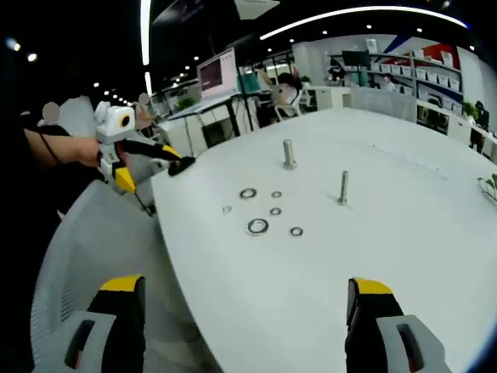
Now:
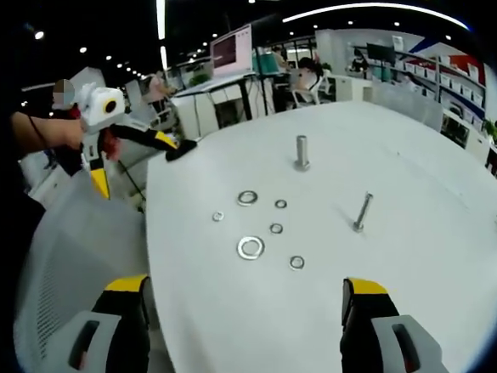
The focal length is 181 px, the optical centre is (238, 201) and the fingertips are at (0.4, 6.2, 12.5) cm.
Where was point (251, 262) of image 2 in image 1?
[257, 237]
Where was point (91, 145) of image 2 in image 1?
[110, 153]
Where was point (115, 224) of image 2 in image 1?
[129, 227]
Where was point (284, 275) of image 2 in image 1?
[287, 243]
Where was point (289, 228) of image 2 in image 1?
[286, 209]
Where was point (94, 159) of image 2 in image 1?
[116, 161]
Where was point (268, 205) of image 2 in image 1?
[266, 196]
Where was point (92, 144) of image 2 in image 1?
[110, 152]
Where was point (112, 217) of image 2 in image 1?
[126, 220]
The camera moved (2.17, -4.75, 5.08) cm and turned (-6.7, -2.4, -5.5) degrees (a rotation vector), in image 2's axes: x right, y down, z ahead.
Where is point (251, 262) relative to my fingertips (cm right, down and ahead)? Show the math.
In image 1: (257, 237)
Lens distortion: small
With the camera's turn undone = (257, 237) rotated by (6.7, 2.4, 5.5) degrees = (262, 218)
Disparity in y = 218 - 262 = -44 px
Pixels from centre = 218 - 201 = 17 px
Depth = (focal length * move down - pixels from centre * move ahead) / disparity = (181 * (-4.75) - 17 * 5.08) / (-44) = (-859.75 - 86.36) / (-44) = -946.11 / (-44) = 21.5 cm
Right of the camera: about 1.5 cm
Down from the camera: about 7.4 cm
From the fingertips = (right, down, depth) - fingertips = (1.5, 7.4, 21.5) - (0.4, 6.2, 12.5) = (1.1, 1.2, 9.0) cm
Would the fingertips close on that exact spot? no
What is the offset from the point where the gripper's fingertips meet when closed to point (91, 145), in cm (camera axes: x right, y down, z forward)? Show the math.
In image 1: (110, 153)
Lens distortion: too large to triangulate
Depth by eye: about 17.9 cm
Right of the camera: about -20.4 cm
Down from the camera: about -7.8 cm
From the fingertips = (right, down, depth) - fingertips = (-20.4, -7.8, 17.9) - (0.4, 6.2, 12.5) = (-20.8, -14.0, 5.4) cm
Would the fingertips close on that exact spot? no
